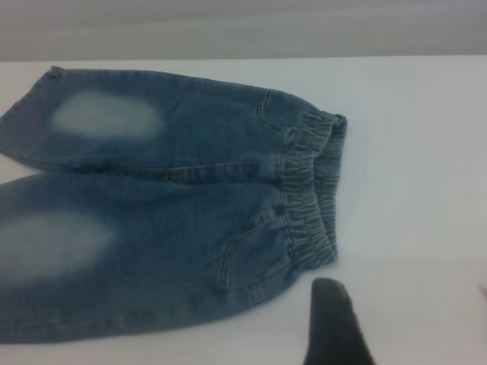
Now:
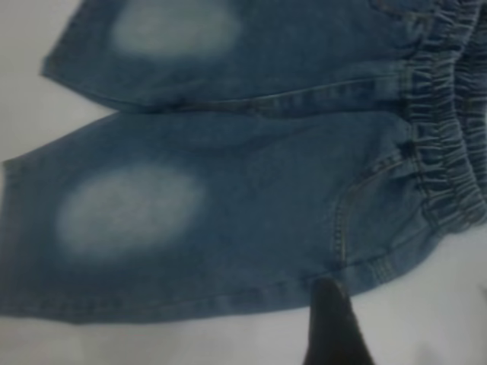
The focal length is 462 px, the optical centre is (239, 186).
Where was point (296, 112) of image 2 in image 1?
[200, 179]
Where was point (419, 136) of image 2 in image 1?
[288, 201]
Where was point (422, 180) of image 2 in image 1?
[289, 231]
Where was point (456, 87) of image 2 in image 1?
[314, 173]
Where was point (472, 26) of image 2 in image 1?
[327, 138]
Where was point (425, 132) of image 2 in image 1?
[292, 199]
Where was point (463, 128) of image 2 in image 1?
[318, 200]
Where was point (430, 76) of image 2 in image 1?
[297, 164]
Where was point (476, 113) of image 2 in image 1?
[328, 192]
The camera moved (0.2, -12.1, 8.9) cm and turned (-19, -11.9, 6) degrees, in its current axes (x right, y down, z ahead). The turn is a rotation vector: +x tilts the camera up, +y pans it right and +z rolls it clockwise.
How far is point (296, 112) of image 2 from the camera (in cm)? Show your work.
Same point in image 1: (200, 179)
Lens distortion: small
Without the rotation = (200, 179) rotated by (19, 11.9, -6) degrees = (289, 18)
Shift in y = 18 - 112 = -94 px
Pixels from centre = 18 - 186 = -168 px
Depth = (focal length * move down - pixels from centre * move ahead) / shift = (462 * (-12.1) - (-168) * 8.9) / (-94) = (-5590.2 - (-1495.2)) / (-94) = -4095 / (-94) = 43.6 cm
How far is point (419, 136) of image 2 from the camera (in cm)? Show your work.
Same point in image 1: (288, 201)
Lens distortion: small
Without the rotation = (288, 201) rotated by (19, 11.9, -6) degrees = (387, 29)
Shift in y = 29 - 136 = -107 px
Pixels from centre = 29 - 186 = -157 px
Depth = (focal length * move down - pixels from centre * move ahead) / shift = (462 * (-12.1) - (-157) * 8.9) / (-107) = (-5590.2 - (-1397.3)) / (-107) = -4192.9 / (-107) = 39.2 cm
